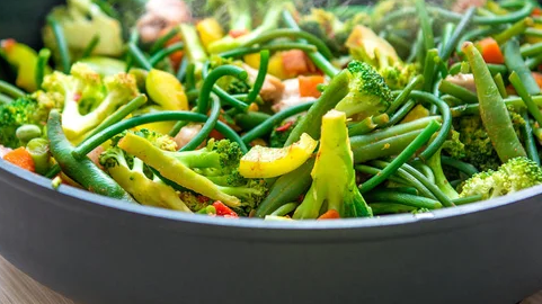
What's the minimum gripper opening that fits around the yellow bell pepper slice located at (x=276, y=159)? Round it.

about 0.01 m

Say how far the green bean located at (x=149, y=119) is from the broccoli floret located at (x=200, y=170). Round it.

about 0.03 m

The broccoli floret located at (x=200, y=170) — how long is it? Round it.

about 0.06 m

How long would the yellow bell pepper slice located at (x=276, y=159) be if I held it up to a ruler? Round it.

about 0.03 m

